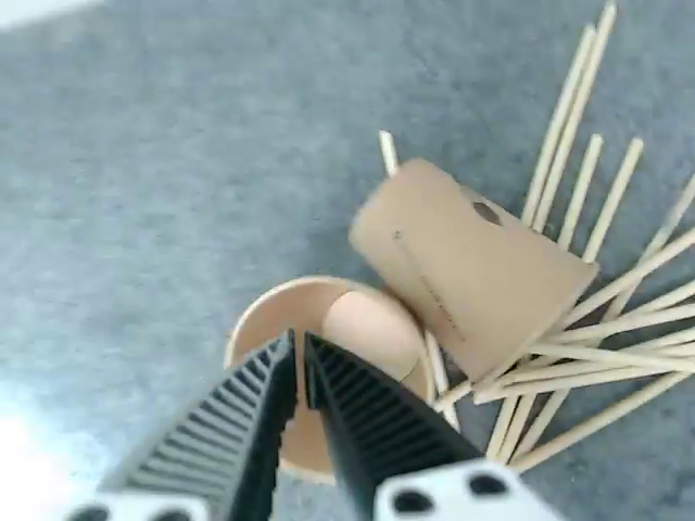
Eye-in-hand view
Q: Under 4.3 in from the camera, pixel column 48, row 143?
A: No.
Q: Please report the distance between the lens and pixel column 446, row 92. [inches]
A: About 9.0 in.
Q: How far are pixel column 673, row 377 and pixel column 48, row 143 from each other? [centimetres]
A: About 31.9 cm.
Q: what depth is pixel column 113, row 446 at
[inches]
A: About 10.3 in.
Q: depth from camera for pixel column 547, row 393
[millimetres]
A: About 225 mm.
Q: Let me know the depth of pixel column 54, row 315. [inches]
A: About 10.5 in.
